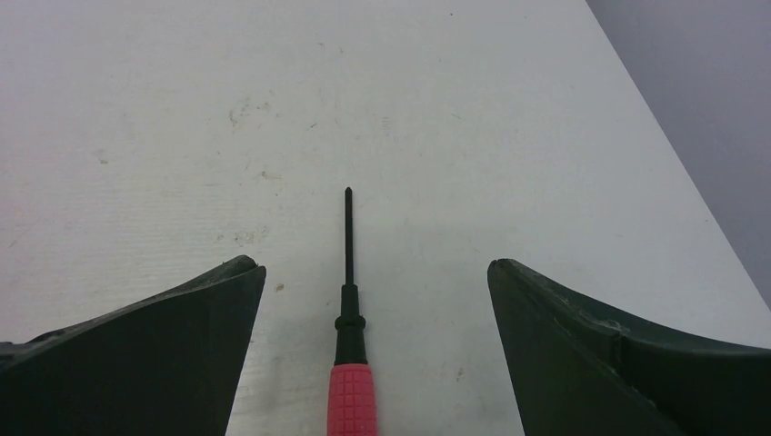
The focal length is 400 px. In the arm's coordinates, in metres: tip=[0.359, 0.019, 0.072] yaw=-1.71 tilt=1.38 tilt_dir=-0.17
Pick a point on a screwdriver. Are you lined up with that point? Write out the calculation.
Screwdriver: at (352, 412)
Spot straight below the gripper: (357, 310)
Error right in the image ≈ -0.002 m
Error up in the image ≈ -0.048 m
Image right, in the arm's axes = (cos(yaw), sin(yaw)) = (cos(-1.71), sin(-1.71)) = (-0.139, -0.990)
Image up, in the arm's axes = (-sin(yaw), cos(yaw)) = (0.990, -0.139)
Move = error right · image right + error up · image up = -0.002 · (-0.139, -0.990) + (-0.048) · (0.990, -0.139) = (-0.047, 0.009) m
New position = tip + move = (0.359, 0.019) + (-0.047, 0.009) = (0.312, 0.028) m
Distance to move = √((-0.047)² + 0.009²) = 0.048 m
Lined up (within 0.02 m)? 0.048 ≥ 0.02, so no
